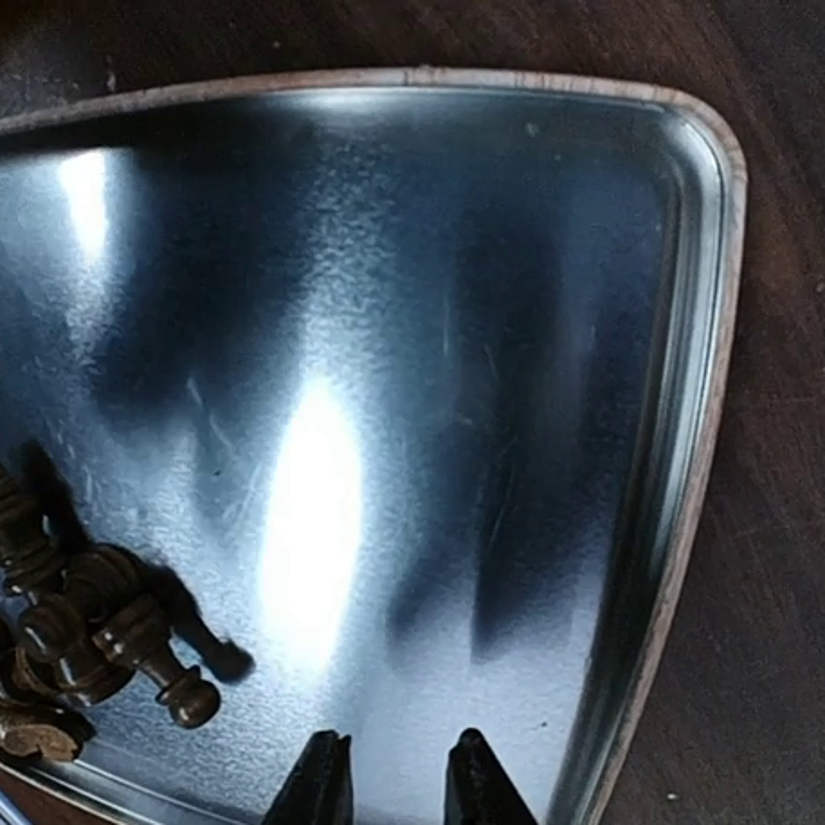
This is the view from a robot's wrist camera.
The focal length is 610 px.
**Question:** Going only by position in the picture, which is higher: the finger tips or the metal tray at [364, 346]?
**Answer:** the metal tray at [364, 346]

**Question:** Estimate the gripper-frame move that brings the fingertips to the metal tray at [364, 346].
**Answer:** left by 0.005 meters, up by 0.060 meters, forward by 0.029 meters

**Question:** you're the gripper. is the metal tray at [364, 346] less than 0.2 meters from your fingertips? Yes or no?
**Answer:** yes

